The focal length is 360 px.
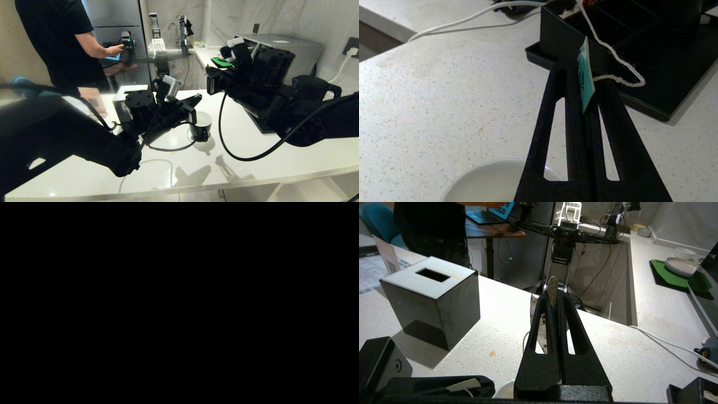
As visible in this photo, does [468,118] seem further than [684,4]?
No

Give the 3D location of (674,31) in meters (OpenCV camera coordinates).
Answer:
(0.228, -0.119, 0.597)

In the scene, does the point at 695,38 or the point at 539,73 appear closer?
the point at 539,73

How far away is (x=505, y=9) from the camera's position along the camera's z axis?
0.683 m

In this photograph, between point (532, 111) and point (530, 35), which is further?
point (530, 35)

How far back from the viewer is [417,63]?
550 mm

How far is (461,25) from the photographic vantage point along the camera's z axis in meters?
0.656

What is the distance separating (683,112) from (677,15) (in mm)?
198

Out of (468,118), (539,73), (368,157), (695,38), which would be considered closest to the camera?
(368,157)

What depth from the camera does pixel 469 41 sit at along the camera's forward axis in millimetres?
607

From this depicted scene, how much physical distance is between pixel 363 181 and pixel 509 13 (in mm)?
420

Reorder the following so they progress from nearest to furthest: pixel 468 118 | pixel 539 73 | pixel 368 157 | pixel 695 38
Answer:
pixel 368 157 < pixel 468 118 < pixel 539 73 < pixel 695 38

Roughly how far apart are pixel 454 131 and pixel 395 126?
0.235 feet

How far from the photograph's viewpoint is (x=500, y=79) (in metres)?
0.520

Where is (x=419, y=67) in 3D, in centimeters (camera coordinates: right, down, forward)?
(-18.0, -5.2, 54.2)

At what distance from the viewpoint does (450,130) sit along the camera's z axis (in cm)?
43.5

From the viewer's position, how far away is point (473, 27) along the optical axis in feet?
2.130

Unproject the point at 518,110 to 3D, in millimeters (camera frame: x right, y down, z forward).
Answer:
(-26, 10, 468)

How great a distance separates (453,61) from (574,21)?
0.647 feet

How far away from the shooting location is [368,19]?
72.0 centimetres

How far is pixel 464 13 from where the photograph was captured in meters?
0.696

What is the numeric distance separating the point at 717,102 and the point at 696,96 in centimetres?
2.8

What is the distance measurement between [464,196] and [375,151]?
0.195 m
